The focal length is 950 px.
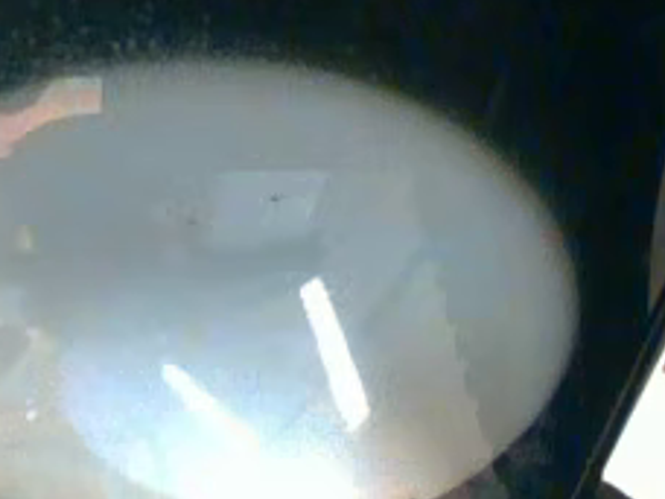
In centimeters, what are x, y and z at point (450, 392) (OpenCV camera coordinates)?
(0.9, 1.2, 8.1)

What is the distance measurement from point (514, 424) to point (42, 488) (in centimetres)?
4.2

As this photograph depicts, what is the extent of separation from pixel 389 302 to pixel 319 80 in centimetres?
2.0

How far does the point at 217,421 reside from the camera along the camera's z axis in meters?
0.08

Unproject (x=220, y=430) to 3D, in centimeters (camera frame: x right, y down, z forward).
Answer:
(-1.0, 1.5, 8.1)

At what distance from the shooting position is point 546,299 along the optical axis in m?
0.07

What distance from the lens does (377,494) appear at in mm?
88

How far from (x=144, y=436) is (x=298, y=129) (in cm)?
3.2

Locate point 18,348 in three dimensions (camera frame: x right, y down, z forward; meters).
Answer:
(-0.025, 0.008, 0.074)

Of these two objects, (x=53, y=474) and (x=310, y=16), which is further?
(x=53, y=474)

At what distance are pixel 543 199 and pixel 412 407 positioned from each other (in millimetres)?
22

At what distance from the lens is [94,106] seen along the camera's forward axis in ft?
0.20

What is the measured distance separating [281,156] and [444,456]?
3.5 cm

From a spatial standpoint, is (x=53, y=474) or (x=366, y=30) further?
(x=53, y=474)

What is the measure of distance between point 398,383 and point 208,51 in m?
0.03

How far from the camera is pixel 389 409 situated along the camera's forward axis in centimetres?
8.1

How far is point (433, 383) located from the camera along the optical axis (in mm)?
80

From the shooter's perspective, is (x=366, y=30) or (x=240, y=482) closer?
(x=366, y=30)

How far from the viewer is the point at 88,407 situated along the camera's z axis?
0.08m

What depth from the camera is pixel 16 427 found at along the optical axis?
7.9cm

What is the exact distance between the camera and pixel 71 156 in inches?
2.48
